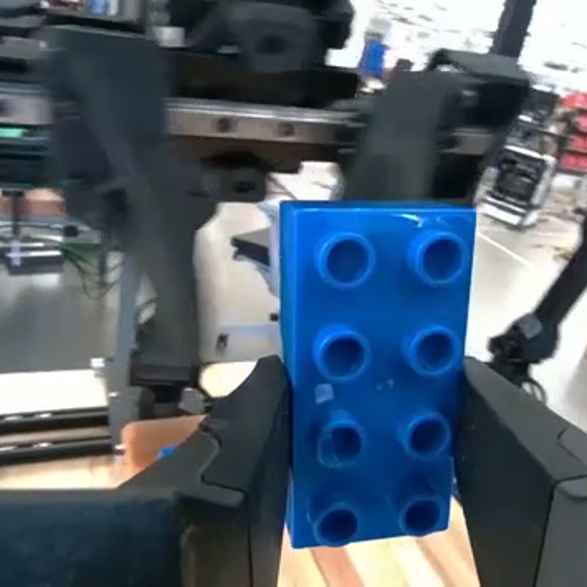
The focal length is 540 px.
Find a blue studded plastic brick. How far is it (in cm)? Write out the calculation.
Pixel: (374, 255)
Opposite edges: (377, 204), (377, 538)
Size in pixels = 538 − 204 = 334 px
Physical size ≈ 6.4 cm
Depth = focal length × physical size ÷ size in pixels = 540 × 6.4 ÷ 334 = 10.3 cm
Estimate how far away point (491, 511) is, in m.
0.071
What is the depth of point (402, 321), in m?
0.099
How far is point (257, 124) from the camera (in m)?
0.173
